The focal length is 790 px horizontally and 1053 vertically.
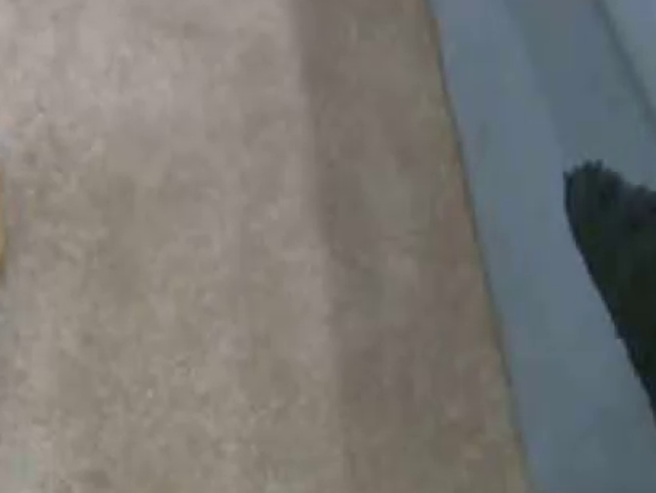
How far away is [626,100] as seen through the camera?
41.4 cm

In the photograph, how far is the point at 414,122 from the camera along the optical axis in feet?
2.072

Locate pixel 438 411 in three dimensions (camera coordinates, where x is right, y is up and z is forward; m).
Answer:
(0.064, -0.075, 0.499)

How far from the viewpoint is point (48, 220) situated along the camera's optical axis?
0.484 metres

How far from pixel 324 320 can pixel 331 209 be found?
0.249ft

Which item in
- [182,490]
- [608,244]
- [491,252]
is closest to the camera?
[608,244]

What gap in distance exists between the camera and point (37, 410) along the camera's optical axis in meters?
0.418

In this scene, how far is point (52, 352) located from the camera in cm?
43.9

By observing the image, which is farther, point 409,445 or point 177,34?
point 177,34

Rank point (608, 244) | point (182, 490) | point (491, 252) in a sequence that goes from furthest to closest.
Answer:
1. point (491, 252)
2. point (182, 490)
3. point (608, 244)

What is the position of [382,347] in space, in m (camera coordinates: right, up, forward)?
(0.032, -0.048, 0.511)

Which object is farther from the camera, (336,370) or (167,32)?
(167,32)

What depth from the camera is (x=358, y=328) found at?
0.513 m

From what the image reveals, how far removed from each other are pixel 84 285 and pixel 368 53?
301 millimetres

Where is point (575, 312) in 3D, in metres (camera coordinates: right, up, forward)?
(0.131, -0.026, 0.453)

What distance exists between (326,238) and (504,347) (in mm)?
126

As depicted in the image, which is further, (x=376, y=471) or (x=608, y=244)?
(x=376, y=471)

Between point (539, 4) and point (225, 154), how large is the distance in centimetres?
22.0

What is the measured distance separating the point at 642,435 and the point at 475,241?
0.187m

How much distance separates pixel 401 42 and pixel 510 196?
0.614 ft

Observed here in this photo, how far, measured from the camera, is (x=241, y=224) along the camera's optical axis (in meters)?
0.529

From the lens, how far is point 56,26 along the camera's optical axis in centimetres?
57.7

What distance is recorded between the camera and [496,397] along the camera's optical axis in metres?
0.519
